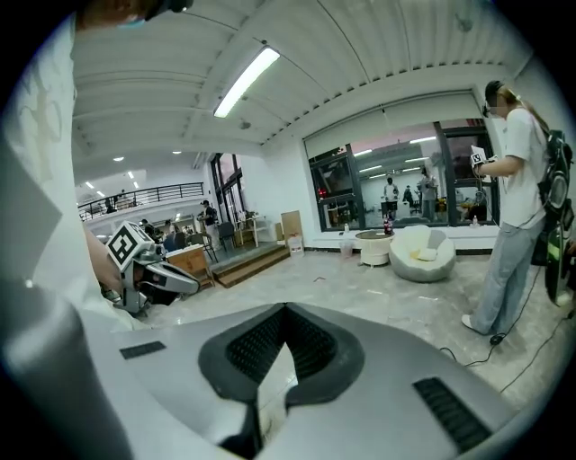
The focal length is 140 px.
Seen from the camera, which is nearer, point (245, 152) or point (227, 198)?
point (245, 152)

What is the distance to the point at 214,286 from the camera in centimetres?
212.7

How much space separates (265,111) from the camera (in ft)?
6.38

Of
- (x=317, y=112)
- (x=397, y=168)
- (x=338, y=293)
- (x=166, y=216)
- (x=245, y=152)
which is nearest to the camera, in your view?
(x=338, y=293)

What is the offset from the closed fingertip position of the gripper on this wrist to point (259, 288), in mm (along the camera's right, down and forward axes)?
(-386, 697, 1744)

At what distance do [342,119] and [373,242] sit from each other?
237.7 centimetres

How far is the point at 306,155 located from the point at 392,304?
9.976 feet

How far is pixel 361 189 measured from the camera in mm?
2335

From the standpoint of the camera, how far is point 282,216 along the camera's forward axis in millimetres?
3395

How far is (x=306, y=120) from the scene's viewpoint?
2.29 metres

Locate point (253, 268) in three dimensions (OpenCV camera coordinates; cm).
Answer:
(-63.0, 59.6, 246.0)

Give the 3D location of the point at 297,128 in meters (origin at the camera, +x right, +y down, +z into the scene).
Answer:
(0.216, -2.295, 2.471)

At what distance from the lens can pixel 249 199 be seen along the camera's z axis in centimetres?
418.7

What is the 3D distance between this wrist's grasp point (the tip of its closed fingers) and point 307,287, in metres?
1.71

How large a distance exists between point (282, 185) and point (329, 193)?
1.15 meters

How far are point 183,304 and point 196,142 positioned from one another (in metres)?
2.83

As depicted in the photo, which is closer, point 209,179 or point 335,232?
point 335,232

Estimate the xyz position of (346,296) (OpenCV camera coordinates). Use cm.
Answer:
(63.0, 64.5, 133.5)

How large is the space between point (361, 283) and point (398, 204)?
1.64 metres

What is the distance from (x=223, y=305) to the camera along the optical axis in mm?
1542

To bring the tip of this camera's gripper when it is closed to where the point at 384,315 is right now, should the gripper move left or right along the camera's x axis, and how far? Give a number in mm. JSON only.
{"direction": "right", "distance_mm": 838}

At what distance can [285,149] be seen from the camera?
282.0 centimetres

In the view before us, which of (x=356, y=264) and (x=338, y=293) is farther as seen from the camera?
(x=356, y=264)

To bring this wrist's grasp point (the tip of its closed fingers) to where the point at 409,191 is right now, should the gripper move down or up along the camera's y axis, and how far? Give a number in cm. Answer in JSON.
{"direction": "up", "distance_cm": 81.4}

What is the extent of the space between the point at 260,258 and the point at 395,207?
2791 millimetres

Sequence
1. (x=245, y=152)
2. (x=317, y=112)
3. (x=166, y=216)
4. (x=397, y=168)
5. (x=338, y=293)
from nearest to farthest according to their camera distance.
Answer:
(x=338, y=293), (x=397, y=168), (x=317, y=112), (x=245, y=152), (x=166, y=216)

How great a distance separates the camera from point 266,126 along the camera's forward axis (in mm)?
2406
